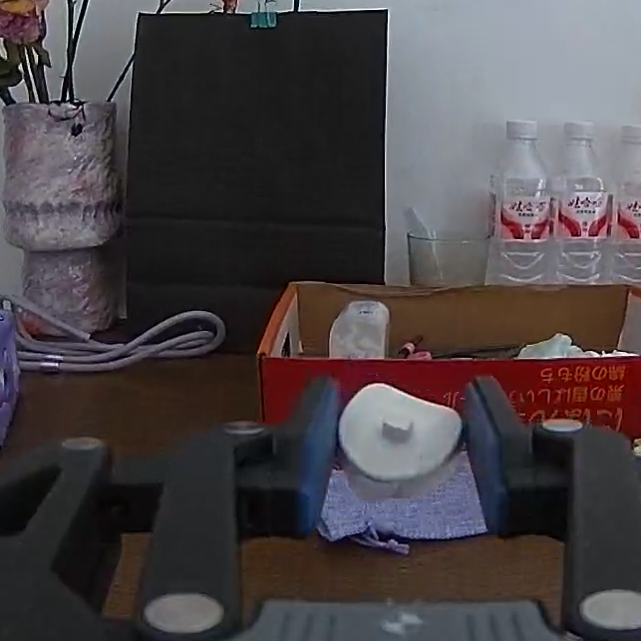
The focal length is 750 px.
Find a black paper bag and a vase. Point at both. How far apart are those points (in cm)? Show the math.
Black paper bag: pixel (255, 167), depth ≈ 69.6 cm
Vase: pixel (61, 171), depth ≈ 68.5 cm
Difference in the image plane ≈ 20.0 cm
Depth difference = 69.6 - 68.5 = 1.1 cm
Total distance = sqrt(difference in the image plane^2 + depth difference^2) = sqrt(20.0^2 + 1.1^2) = 20.0 cm
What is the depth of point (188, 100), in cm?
69.1
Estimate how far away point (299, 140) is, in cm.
69.2
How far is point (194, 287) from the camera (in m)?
0.702
